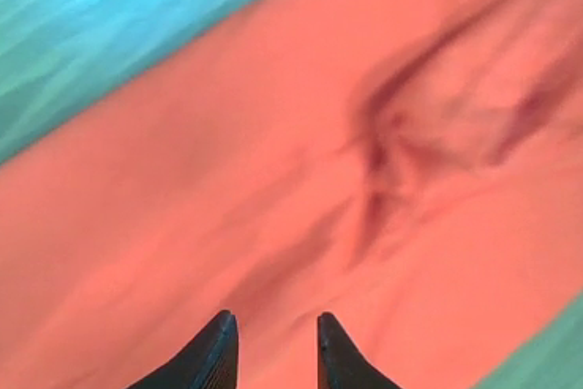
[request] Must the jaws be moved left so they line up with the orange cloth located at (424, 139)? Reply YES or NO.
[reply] NO.
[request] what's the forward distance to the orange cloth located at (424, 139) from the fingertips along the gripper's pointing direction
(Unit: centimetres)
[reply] 9.8 cm.
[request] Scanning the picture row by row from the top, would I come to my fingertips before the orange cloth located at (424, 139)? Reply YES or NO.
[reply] NO.
